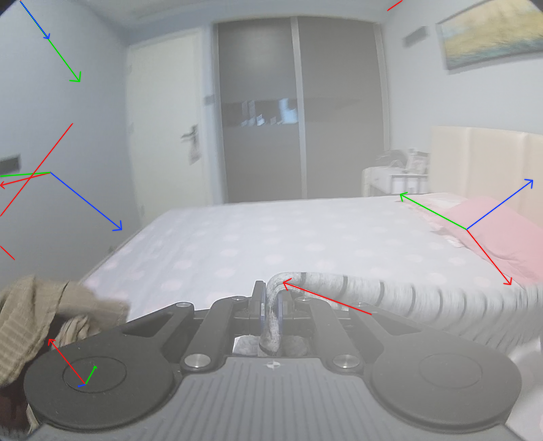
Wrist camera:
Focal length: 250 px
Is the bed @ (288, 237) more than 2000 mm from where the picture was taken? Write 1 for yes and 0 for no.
0
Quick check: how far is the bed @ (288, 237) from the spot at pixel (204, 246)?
348 mm
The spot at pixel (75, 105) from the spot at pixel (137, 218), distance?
1285 mm
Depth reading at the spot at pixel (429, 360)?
53 mm
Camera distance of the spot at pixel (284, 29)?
1907 mm
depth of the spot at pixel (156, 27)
1780 mm
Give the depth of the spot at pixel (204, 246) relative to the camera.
1013 mm
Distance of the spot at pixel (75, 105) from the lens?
1306 mm
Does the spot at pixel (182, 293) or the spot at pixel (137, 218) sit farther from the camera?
the spot at pixel (137, 218)
